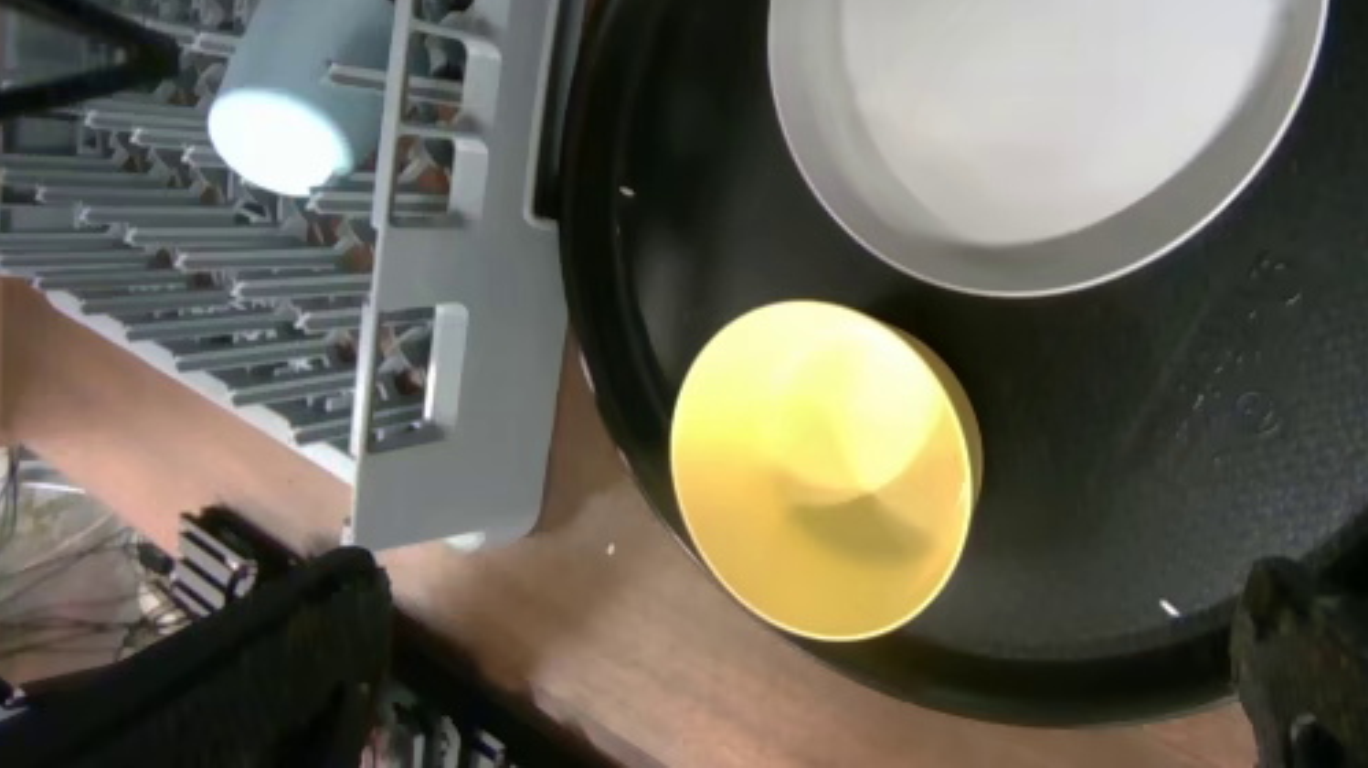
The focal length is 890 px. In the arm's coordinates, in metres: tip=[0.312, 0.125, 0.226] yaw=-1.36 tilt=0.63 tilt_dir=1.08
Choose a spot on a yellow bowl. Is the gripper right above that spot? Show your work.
Yellow bowl: at (823, 456)
Where the gripper would land: (1149, 355)
Error right in the picture ≈ -0.123 m
Error up in the picture ≈ -0.050 m
Picture right, in the arm's axes = (cos(yaw), sin(yaw)) = (cos(-1.36), sin(-1.36)) = (0.209, -0.978)
Picture up, in the arm's axes = (-sin(yaw), cos(yaw)) = (0.978, 0.209)
Move = error right × picture right + error up × picture up = -0.123 × (0.209, -0.978) + (-0.050) × (0.978, 0.209) = (-0.075, 0.110) m
Goal = tip + move = (0.312, 0.125) + (-0.075, 0.110) = (0.237, 0.235) m
Length of the move = √((-0.075)² + 0.110²) = 0.133 m
Lined up (within 0.02 m)? 0.133 ≥ 0.02, so no
